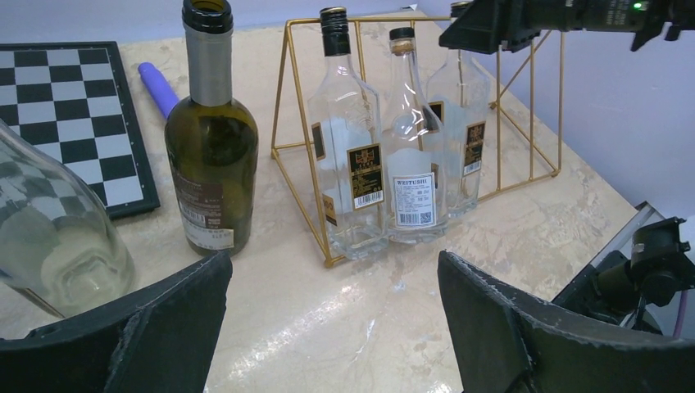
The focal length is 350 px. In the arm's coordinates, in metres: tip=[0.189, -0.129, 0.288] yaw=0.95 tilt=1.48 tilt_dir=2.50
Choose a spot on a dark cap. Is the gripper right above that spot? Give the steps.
Dark cap: at (206, 22)
Spot straight below the gripper: (274, 375)
Offset right in the picture ~ -0.083 m
Offset up in the picture ~ 0.135 m
Picture right, in the arm's axes = (cos(yaw), sin(yaw)) = (cos(0.95), sin(0.95)) = (0.582, 0.813)
Picture up, in the arm's axes = (-sin(yaw), cos(yaw)) = (-0.813, 0.582)
Move = offset right * picture right + offset up * picture up = -0.083 * (0.582, 0.813) + 0.135 * (-0.813, 0.582) = (-0.158, 0.011) m
Goal = tip + move = (0.189, -0.129) + (-0.158, 0.011) = (0.031, -0.118) m
Distance to move = sqrt((-0.158)**2 + 0.011**2) = 0.158 m
Lined up (within 0.02 m)? 0.158 >= 0.02, so no
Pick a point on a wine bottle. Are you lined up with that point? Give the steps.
Wine bottle: at (413, 135)
Spot straight below the gripper: (274, 375)
Offset right in the picture ~ 0.118 m
Offset up in the picture ~ 0.239 m
Picture right, in the arm's axes = (cos(yaw), sin(yaw)) = (cos(0.95), sin(0.95)) = (0.582, 0.813)
Picture up, in the arm's axes = (-sin(yaw), cos(yaw)) = (-0.813, 0.582)
Move = offset right * picture right + offset up * picture up = 0.118 * (0.582, 0.813) + 0.239 * (-0.813, 0.582) = (-0.126, 0.235) m
Goal = tip + move = (0.189, -0.129) + (-0.126, 0.235) = (0.063, 0.106) m
Distance to move = sqrt((-0.126)**2 + 0.235**2) = 0.267 m
Lined up (within 0.02 m)? 0.267 >= 0.02, so no
